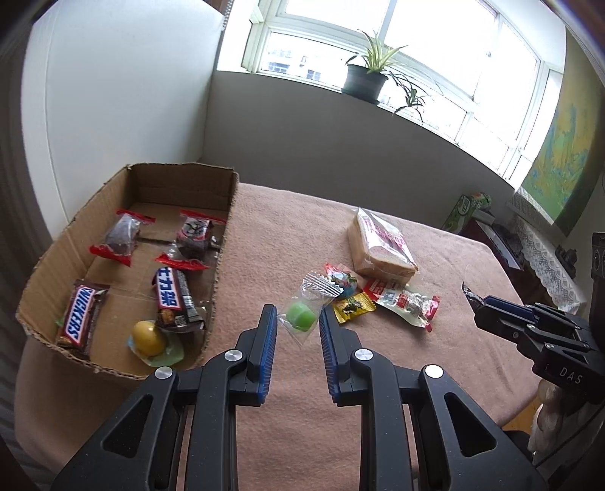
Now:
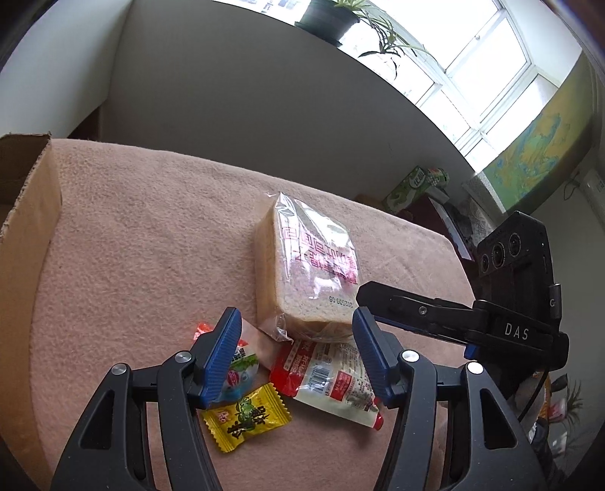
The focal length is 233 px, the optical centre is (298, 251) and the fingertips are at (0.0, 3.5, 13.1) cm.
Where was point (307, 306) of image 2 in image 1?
[380, 255]
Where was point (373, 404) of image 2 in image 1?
[422, 315]
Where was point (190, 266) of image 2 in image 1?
[316, 243]
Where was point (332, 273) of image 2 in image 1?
[392, 243]
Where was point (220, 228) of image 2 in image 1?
[328, 229]
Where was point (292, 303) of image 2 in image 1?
[372, 252]
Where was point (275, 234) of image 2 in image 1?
[359, 226]
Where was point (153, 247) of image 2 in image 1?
[295, 234]
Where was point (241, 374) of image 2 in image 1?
[349, 283]
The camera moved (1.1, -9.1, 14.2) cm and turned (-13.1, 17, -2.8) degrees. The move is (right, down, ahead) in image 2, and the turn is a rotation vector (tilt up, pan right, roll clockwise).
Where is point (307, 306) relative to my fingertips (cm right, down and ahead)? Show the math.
In image 1: (380, 255)
Lens distortion: small
Without the rotation = (380, 255) rotated by (13.1, -17, 2.8) degrees = (309, 204)
Disparity in y = 204 - 306 = -102 px
Pixels from centre = 204 - 251 = -47 px
Depth = (focal length * move down - pixels from centre * move ahead) / disparity = (233 * (-9.1) - (-47) * 14.2) / (-102) = (-2120.3 - (-667.4)) / (-102) = -1452.9 / (-102) = 14.2 cm
Right of the camera = (x - centre x) * depth / focal length = (307 - 298) * 14.2 / 233 = 0.5 cm
Down from the camera = (y - centre y) * depth / focal length = (306 - 251) * 14.2 / 233 = 3.4 cm
Offset = (right, down, depth) - fingertips = (0.5, 3.4, 14.2) - (0.0, 3.5, 13.1) = (0.5, -0.1, 1.1) cm
Would closing now pinch that exact spot? maybe
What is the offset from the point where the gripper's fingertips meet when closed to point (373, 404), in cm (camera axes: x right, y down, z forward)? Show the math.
In image 1: (422, 315)
Lens distortion: too large to triangulate
Depth ~ 13.5 cm
Right of the camera ~ 5.4 cm
Down from the camera ~ 11.0 cm
Offset = (right, down, depth) - fingertips = (5.4, 11.0, 13.5) - (0.0, 3.5, 13.1) = (5.4, 7.5, 0.4) cm
Would closing now pinch that exact spot? no
